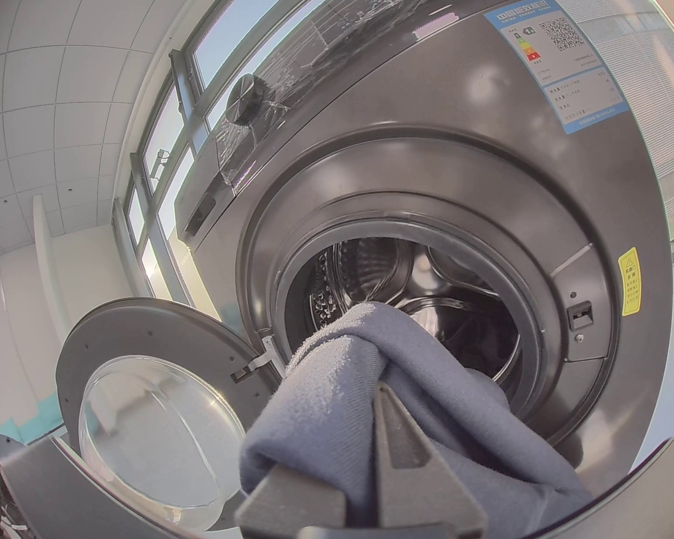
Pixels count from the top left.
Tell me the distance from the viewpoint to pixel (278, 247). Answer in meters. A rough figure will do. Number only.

0.27

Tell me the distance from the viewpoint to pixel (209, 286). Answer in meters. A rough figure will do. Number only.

0.39

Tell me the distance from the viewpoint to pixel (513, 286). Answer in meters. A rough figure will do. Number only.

0.14

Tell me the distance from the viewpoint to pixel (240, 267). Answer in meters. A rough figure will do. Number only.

0.32

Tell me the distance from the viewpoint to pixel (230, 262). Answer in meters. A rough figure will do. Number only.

0.33

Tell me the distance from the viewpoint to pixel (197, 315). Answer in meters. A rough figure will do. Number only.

0.31

